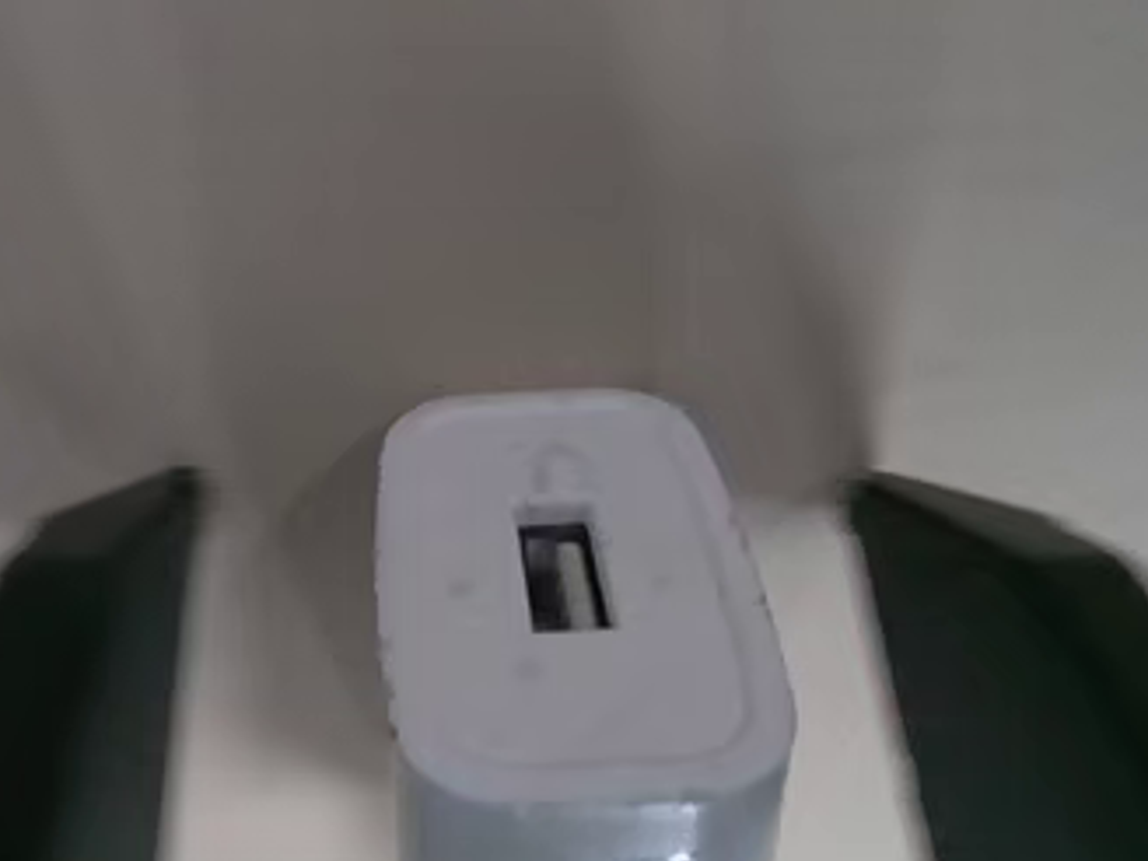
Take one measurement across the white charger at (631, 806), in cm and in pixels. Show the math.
True size ≈ 2.2 cm
Edge pixels: (401, 824), (782, 795)
Size in the image = √((782 - 401)² + (824 - 795)²) = 382 px
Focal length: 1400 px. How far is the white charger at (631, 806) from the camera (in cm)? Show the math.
Distance from the camera = focal length × true size / size in the image = 1400 × 2.2 / 382 = 8.1 cm
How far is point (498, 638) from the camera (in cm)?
8.6
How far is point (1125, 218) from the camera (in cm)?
9.3
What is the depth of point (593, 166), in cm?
9.0
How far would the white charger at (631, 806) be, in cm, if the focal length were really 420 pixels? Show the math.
Distance from the camera = focal length × true size / size in the image = 420 × 2.2 / 382 = 2.4 cm
